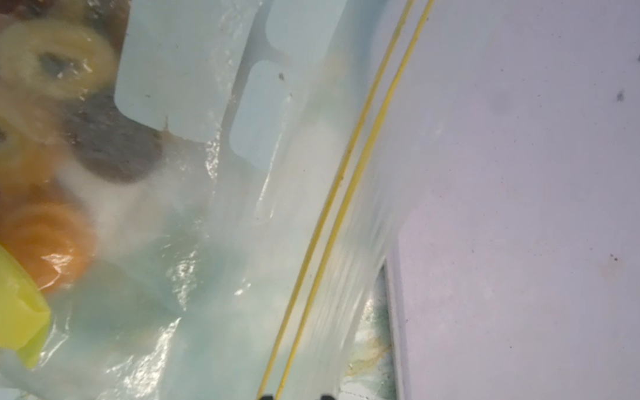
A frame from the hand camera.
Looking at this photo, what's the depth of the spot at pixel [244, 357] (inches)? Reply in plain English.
The camera is separated from the spot at pixel [244, 357] by 6.7 inches.
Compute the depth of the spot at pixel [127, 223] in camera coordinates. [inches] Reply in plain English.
The z-distance from the camera to the spot at pixel [127, 223] is 5.5 inches.
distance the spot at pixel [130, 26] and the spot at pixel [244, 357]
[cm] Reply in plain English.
The real-world distance between the spot at pixel [130, 26] and the spot at pixel [244, 357] is approximately 12.9 centimeters.
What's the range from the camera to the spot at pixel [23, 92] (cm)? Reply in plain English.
Relative to the camera, the spot at pixel [23, 92] sits at a depth of 10.8 centimeters.
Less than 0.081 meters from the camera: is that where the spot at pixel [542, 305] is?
no
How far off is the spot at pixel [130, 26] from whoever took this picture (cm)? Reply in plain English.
The spot at pixel [130, 26] has a depth from the camera of 11.4 centimeters.
